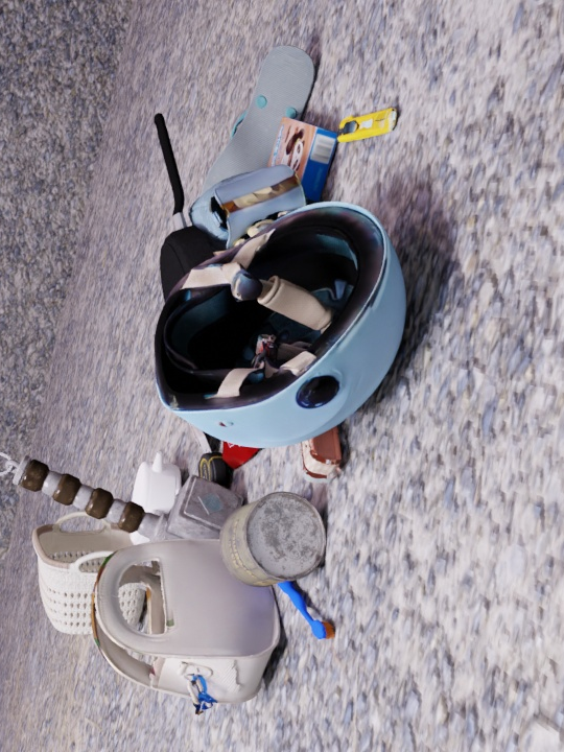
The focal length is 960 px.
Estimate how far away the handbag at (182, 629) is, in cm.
105.1
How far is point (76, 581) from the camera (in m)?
1.494
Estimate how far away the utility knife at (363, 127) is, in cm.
108.2
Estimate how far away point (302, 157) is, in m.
1.214
